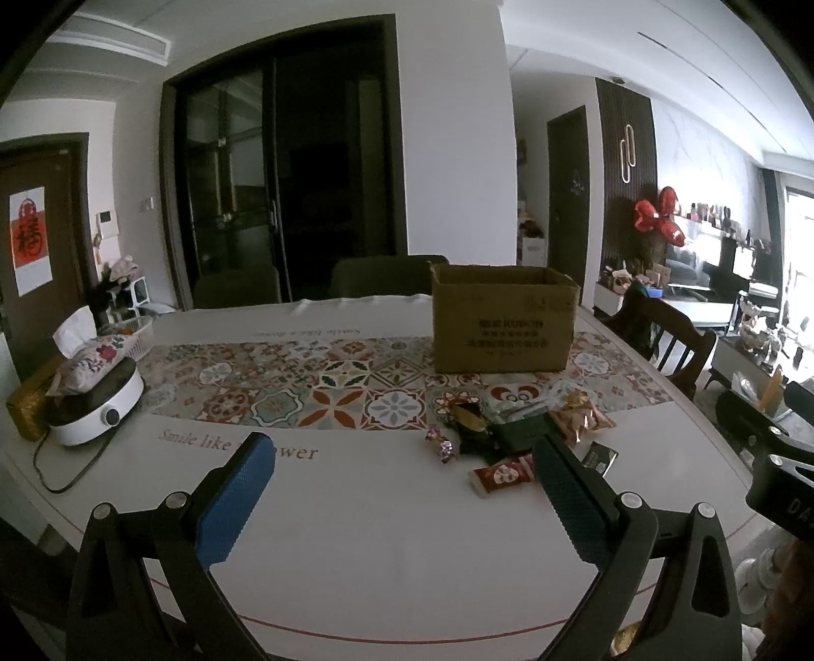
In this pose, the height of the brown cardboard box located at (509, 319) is 15.0 centimeters.
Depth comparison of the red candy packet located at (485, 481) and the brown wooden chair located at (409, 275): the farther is the brown wooden chair.
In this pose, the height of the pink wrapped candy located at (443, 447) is 2.0 centimeters.
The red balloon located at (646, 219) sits 193.5 centimeters from the camera.
